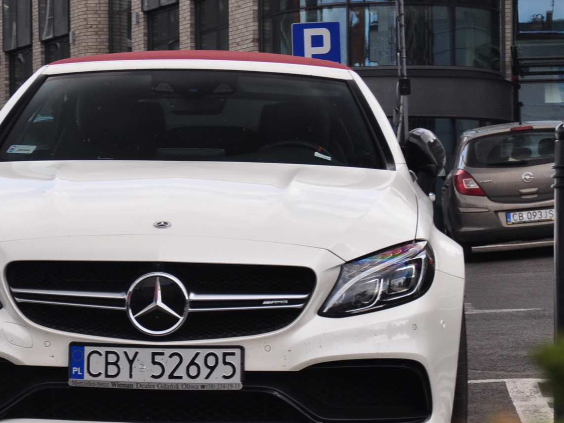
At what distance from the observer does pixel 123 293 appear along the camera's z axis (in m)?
5.09

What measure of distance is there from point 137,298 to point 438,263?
1.05m

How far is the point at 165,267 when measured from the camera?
510cm

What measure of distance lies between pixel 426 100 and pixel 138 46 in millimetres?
8716

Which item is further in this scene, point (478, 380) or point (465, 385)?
point (478, 380)

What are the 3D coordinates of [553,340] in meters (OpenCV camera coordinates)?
(0.16, 0.08, 0.99)

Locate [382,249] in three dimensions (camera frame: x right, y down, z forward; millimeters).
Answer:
(322, 123, 5272)

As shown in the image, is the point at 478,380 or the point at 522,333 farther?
the point at 522,333

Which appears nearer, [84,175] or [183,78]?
[84,175]

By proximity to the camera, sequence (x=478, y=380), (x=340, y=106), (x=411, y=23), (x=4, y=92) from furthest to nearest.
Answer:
1. (x=4, y=92)
2. (x=411, y=23)
3. (x=478, y=380)
4. (x=340, y=106)

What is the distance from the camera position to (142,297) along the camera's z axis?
5070mm

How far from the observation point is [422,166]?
6906 mm

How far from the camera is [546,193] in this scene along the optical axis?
19356 millimetres

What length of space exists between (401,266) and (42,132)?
78.1 inches

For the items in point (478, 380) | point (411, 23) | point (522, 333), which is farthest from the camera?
point (411, 23)

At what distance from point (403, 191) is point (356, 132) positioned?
2.54ft

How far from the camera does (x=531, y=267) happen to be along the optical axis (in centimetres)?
1831

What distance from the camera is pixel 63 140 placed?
6539mm

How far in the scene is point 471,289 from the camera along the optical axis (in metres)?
15.5

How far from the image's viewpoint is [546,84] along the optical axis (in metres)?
36.3

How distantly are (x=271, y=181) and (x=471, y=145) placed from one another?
14.1m

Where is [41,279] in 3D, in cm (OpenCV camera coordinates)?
(-77, 22, 515)

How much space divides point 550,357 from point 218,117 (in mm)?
5778
